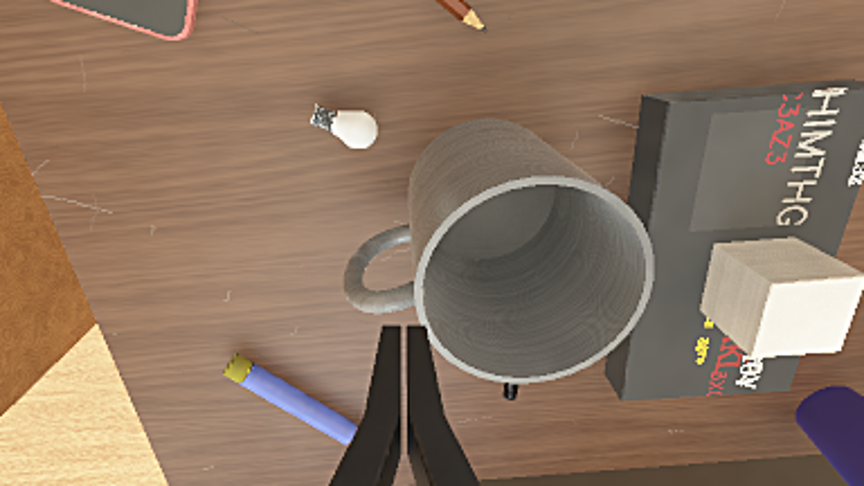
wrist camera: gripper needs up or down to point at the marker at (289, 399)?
down

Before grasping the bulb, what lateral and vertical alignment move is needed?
left: 30 millimetres, then up: 4 millimetres

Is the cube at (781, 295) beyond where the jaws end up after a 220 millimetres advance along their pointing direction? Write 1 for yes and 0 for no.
0

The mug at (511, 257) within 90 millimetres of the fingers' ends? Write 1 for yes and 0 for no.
0

